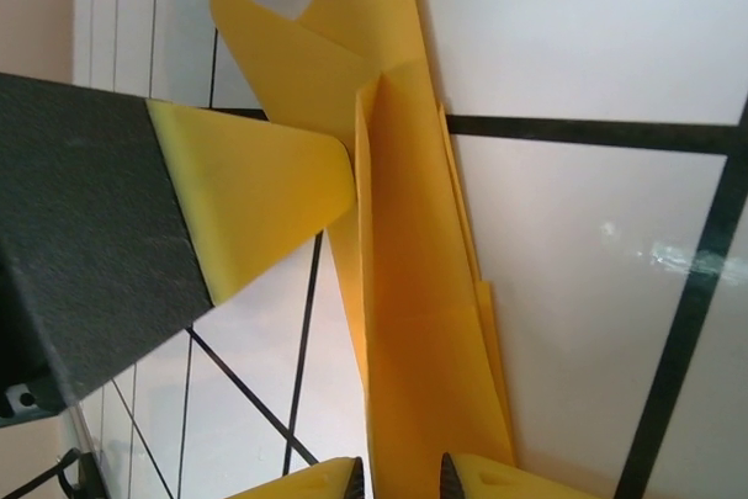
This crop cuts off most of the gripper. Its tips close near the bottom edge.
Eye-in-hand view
Camera-to-paper at [419, 319] range (cm)? Just the number.

10.2

Please report the up or down distance, in the wrist camera image, between the gripper's pointing line and the paper at [419, 319]. Give it in cm. Just the number. Use signs: + is up.

2.3

State the lateral offset of the paper at [419, 319] with respect to the gripper tips. Give it in cm. Just the number. Use signs: + is right.

0.3

